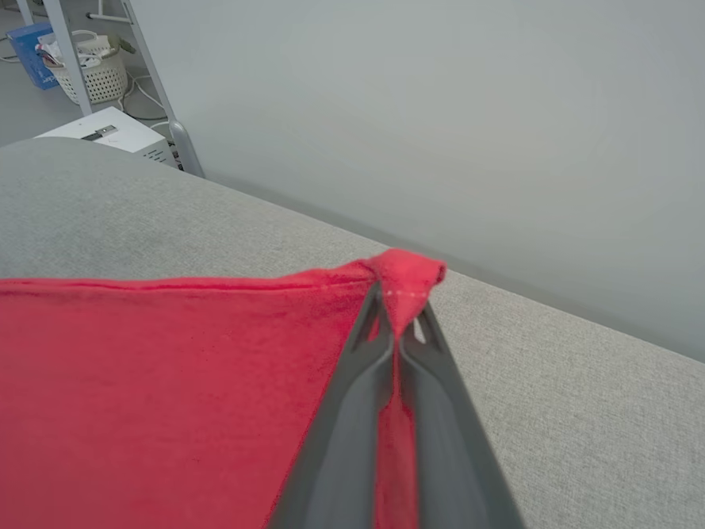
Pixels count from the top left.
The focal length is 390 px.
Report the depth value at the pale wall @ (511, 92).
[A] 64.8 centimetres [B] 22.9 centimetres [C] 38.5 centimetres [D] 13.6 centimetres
[C]
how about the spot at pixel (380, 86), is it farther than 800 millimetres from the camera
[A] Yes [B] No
[B]
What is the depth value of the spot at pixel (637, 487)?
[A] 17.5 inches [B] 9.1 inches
[B]
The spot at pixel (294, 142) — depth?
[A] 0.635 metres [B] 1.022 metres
[A]
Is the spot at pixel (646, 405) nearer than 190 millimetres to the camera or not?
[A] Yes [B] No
[B]
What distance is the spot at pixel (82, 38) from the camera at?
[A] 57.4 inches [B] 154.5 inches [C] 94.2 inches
[A]
